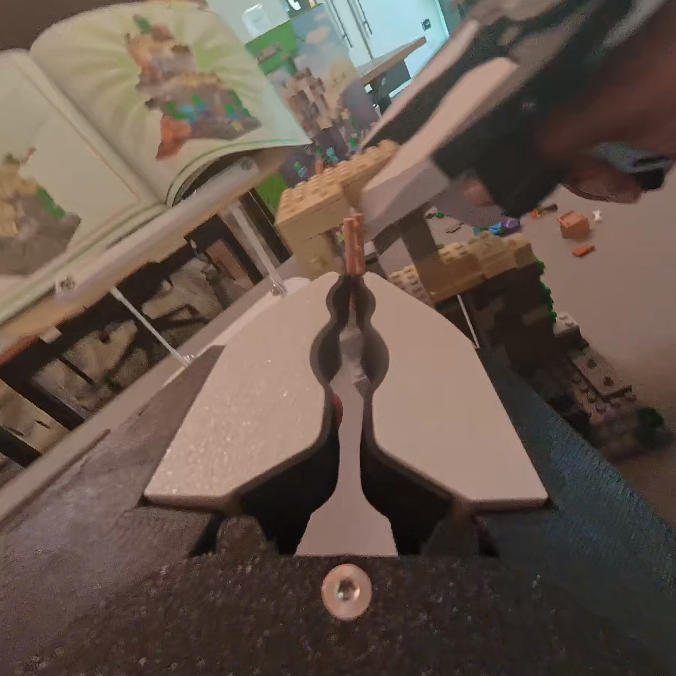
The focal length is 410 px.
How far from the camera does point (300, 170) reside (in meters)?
0.526

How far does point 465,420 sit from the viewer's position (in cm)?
7.7

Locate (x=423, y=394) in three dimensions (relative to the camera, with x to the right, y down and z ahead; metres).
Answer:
(0.017, 0.011, 0.083)

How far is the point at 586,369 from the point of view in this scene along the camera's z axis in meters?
0.227

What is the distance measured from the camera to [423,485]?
2.63 inches

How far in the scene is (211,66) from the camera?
0.379 metres

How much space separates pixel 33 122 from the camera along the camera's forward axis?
1.120ft

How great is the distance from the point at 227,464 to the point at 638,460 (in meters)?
0.217

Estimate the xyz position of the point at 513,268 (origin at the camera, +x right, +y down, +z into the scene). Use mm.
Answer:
(95, -39, 216)

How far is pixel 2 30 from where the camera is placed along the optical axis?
346 millimetres

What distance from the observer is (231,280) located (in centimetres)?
286.1

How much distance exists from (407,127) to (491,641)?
20.5 centimetres

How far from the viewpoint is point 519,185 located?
15.2 cm

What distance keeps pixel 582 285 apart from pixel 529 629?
31.1 cm

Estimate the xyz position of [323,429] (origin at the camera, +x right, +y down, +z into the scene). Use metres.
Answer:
(-0.002, 0.016, 0.076)
